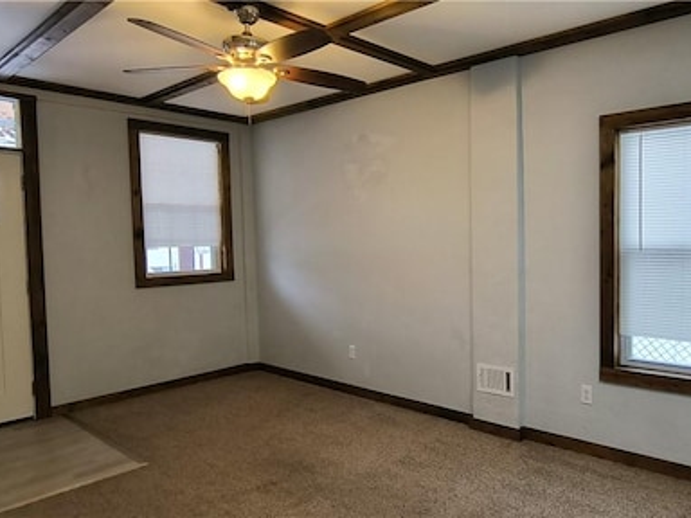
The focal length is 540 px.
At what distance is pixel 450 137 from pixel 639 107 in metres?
1.32

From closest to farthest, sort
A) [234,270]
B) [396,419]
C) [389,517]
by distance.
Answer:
[389,517], [396,419], [234,270]

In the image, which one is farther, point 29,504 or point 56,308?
point 56,308

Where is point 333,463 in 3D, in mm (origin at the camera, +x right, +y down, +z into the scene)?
(-56, 1217, 3270)

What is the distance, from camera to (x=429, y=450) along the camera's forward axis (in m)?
3.36

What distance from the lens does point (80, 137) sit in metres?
4.65

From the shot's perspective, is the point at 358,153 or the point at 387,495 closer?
the point at 387,495

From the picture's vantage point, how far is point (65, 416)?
4513 millimetres

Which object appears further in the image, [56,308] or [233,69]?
[56,308]

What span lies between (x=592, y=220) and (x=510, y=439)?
151 centimetres

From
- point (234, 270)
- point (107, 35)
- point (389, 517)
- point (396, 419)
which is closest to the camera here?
point (389, 517)

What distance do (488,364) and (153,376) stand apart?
3046 millimetres

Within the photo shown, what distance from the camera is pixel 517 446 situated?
3307 millimetres

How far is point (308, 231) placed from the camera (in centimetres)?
507

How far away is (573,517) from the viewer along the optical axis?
96.4 inches

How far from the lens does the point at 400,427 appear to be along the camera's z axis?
3806mm

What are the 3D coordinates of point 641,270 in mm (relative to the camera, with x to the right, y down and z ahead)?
(1675, 66, 2872)

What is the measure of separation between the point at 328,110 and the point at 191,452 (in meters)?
2.90

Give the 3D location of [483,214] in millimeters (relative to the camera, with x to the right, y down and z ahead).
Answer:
(928, -296, 3540)

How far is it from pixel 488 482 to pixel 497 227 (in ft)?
5.12

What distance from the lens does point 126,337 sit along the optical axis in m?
4.92

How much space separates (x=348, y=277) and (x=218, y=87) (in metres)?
1.83

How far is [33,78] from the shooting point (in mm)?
4305
